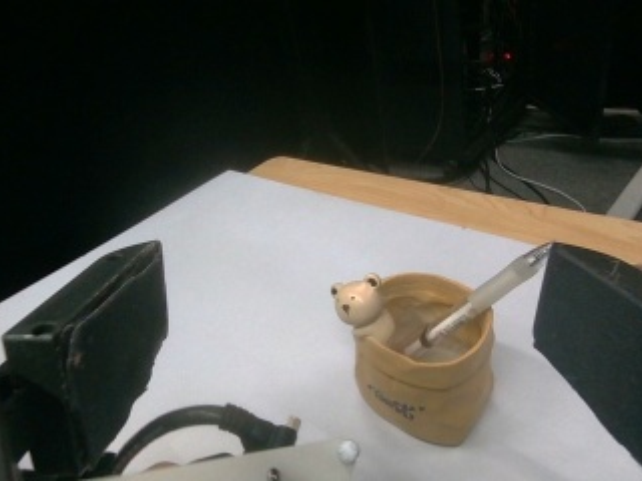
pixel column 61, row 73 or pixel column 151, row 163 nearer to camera pixel column 61, row 73
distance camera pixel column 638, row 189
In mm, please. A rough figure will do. approx. 1405 mm
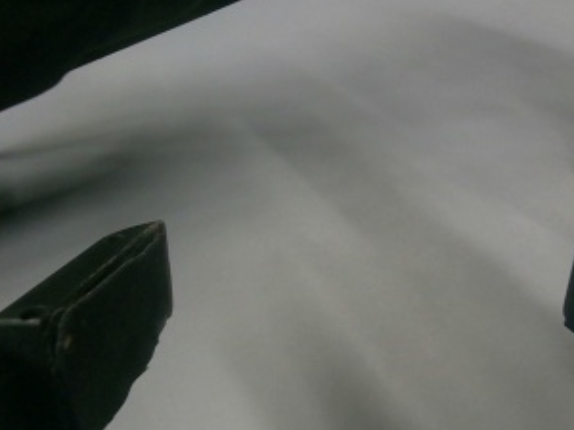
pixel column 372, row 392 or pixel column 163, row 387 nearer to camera pixel column 372, row 392
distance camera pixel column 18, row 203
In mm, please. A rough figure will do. approx. 314 mm
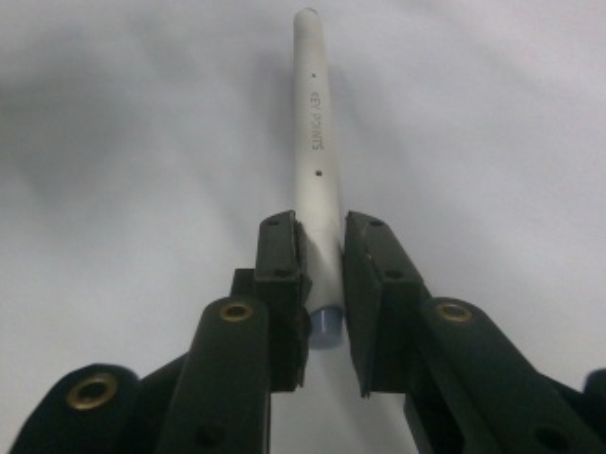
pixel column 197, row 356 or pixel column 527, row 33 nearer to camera pixel column 197, row 356
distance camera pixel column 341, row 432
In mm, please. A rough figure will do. approx. 125 mm
